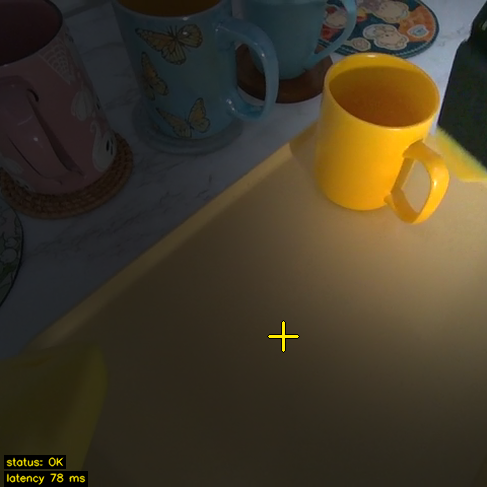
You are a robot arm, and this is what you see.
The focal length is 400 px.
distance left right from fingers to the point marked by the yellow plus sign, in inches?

left 0.6 inches

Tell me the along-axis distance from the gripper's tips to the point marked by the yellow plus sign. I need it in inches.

~5.4 inches

